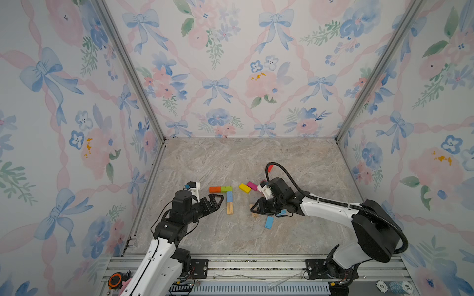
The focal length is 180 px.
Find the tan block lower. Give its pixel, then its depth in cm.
(229, 205), 92.3 cm
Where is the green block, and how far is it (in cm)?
(224, 189), 98.2 cm
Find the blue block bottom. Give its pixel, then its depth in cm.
(270, 220), 88.4 cm
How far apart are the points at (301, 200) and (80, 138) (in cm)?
77.1
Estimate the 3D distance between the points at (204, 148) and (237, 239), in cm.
59.7
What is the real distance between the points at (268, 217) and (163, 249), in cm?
51.5
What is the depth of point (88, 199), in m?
0.650
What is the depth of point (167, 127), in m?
1.206
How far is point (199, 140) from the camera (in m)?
1.225
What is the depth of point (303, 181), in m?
1.036
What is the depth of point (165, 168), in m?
1.090
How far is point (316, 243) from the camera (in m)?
0.829
